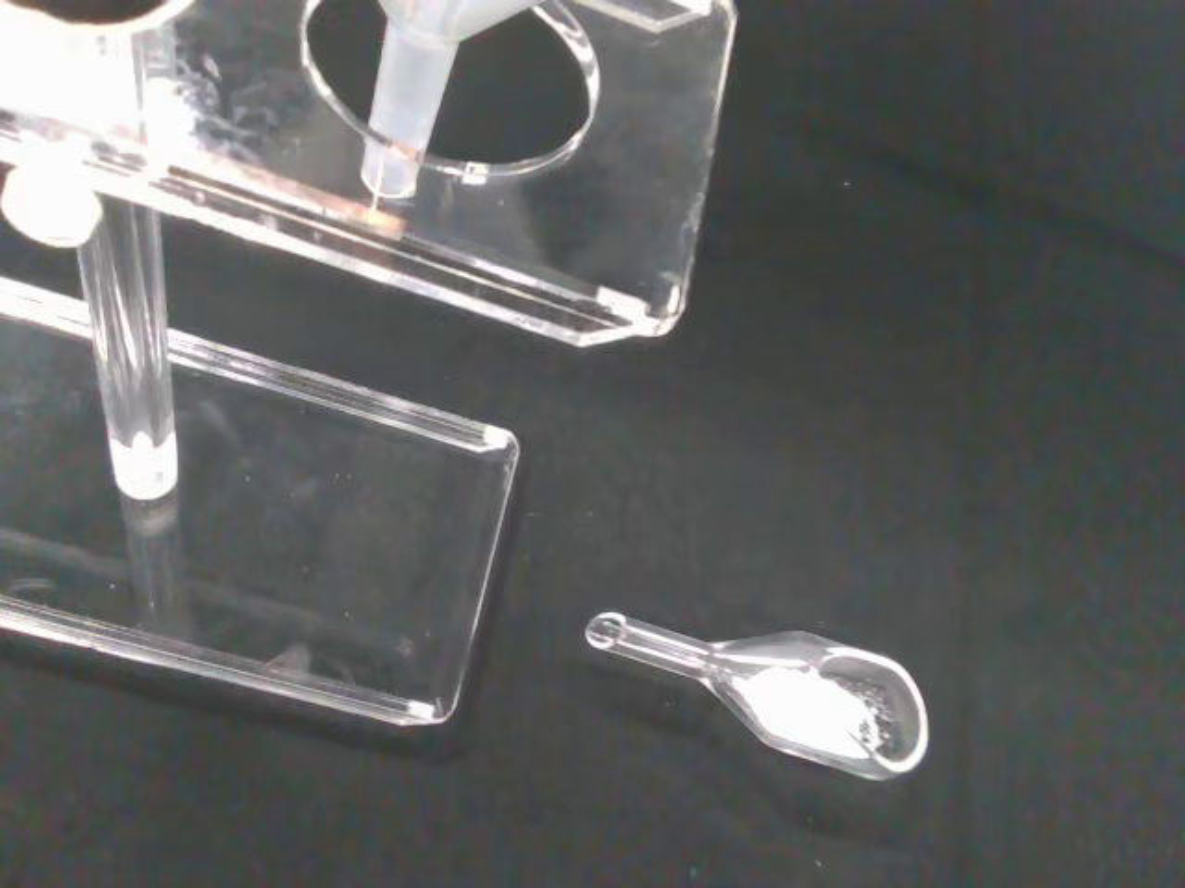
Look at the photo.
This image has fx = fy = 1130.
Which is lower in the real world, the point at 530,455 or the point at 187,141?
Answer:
The point at 530,455
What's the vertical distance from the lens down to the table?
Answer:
12.3in
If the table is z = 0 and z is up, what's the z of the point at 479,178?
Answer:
7.3in
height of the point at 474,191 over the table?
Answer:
7.3in
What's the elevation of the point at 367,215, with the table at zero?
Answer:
7.2in
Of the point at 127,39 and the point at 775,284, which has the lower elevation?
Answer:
The point at 775,284
